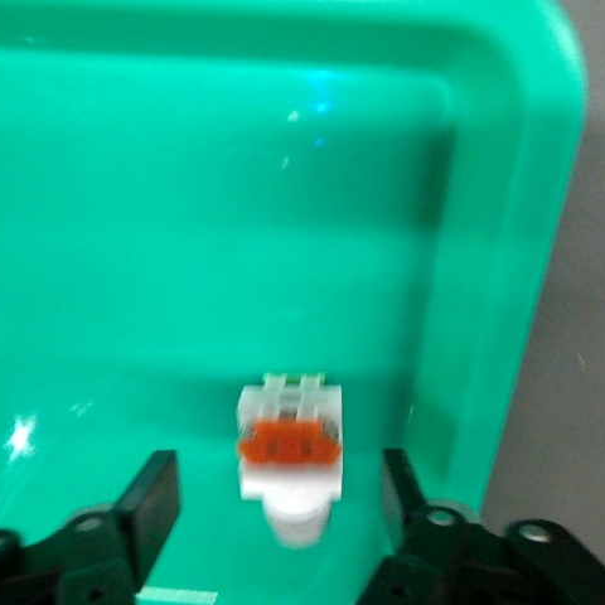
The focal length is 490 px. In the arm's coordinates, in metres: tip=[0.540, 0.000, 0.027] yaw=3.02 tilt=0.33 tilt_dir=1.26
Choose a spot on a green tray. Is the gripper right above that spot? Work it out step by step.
Green tray: at (172, 202)
Where the gripper would land: (283, 473)
Error right in the picture ≈ -0.036 m
Error up in the picture ≈ 0.091 m
Picture right, in the arm's axes = (cos(yaw), sin(yaw)) = (cos(3.02), sin(3.02)) = (-0.993, 0.121)
Picture up, in the arm's axes = (-sin(yaw), cos(yaw)) = (-0.121, -0.993)
Move = error right · picture right + error up · picture up = -0.036 · (-0.993, 0.121) + 0.091 · (-0.121, -0.993) = (0.025, -0.095) m
Goal = tip + move = (0.540, 0.000) + (0.025, -0.095) = (0.565, -0.095) m
Length of the move = √(0.025² + (-0.095)²) = 0.098 m
Lined up (within 0.02 m)? 0.098 ≥ 0.02, so no
